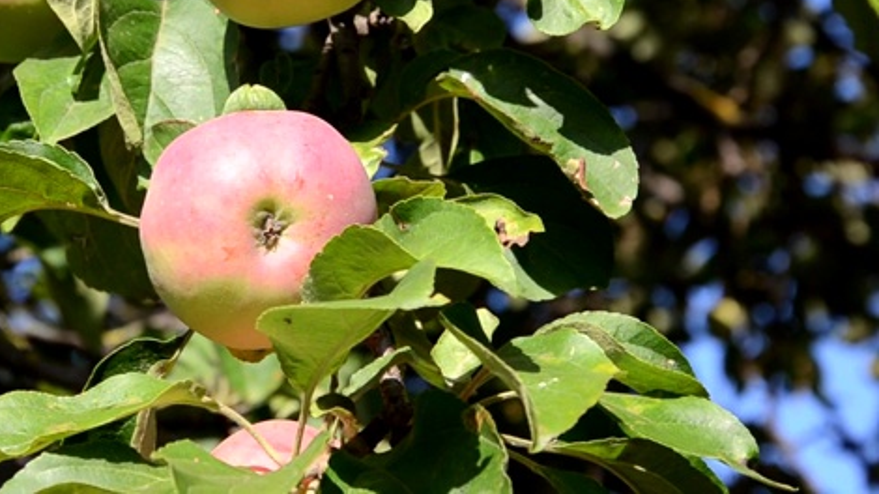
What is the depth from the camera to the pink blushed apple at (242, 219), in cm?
106.6
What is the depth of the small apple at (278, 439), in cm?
110.0
